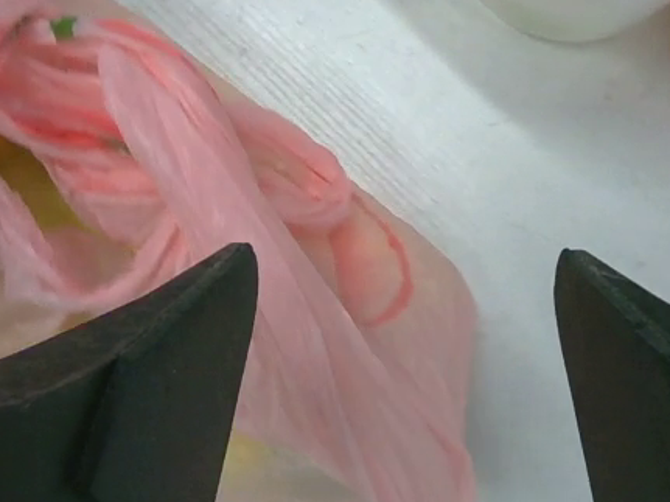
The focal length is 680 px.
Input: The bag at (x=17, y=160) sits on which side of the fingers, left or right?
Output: Left
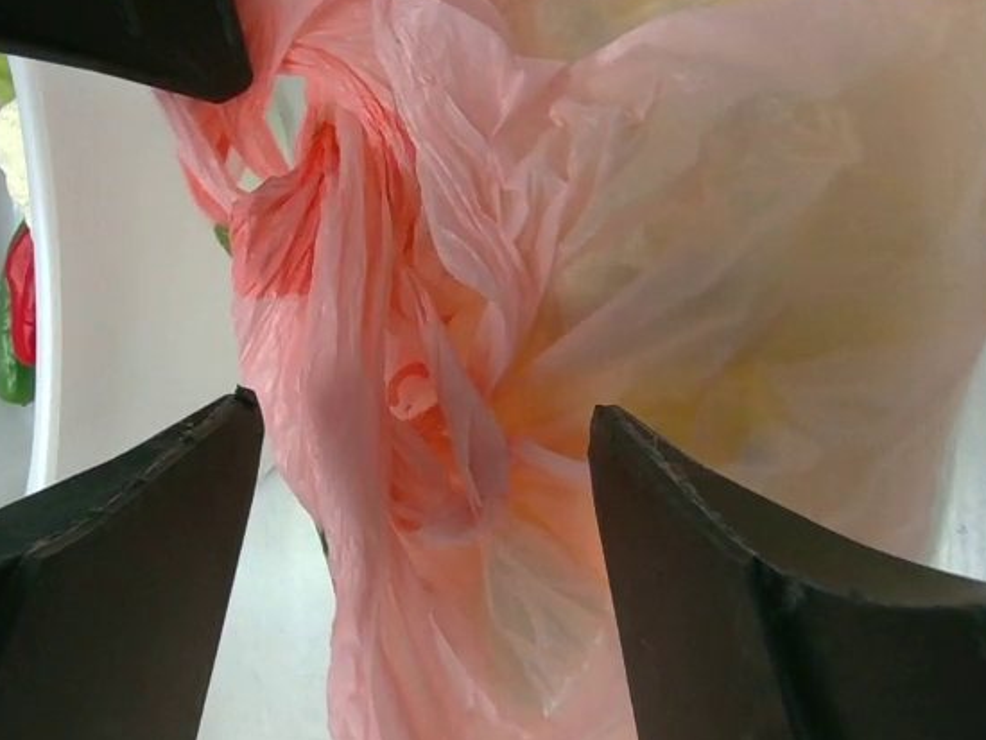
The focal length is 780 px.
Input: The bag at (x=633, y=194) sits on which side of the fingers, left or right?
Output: Right
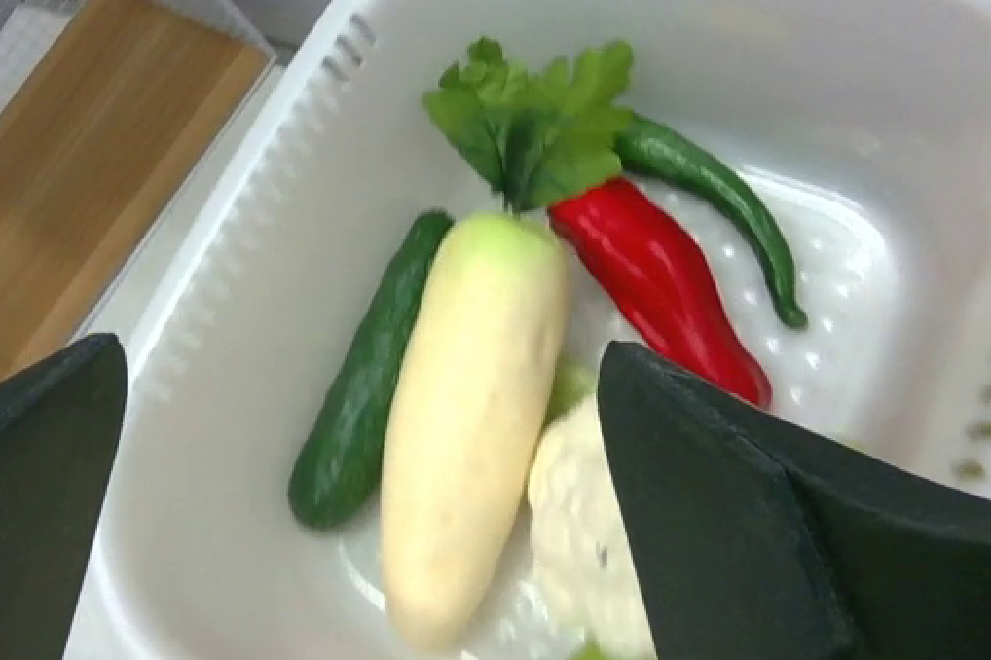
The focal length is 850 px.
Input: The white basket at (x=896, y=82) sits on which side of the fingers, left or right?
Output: Right
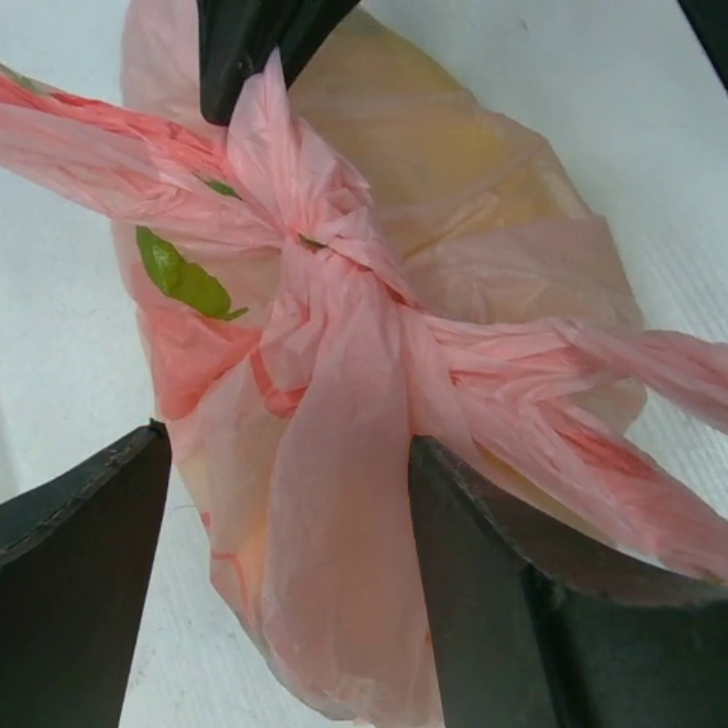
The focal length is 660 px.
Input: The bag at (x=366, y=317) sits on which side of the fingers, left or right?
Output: Right
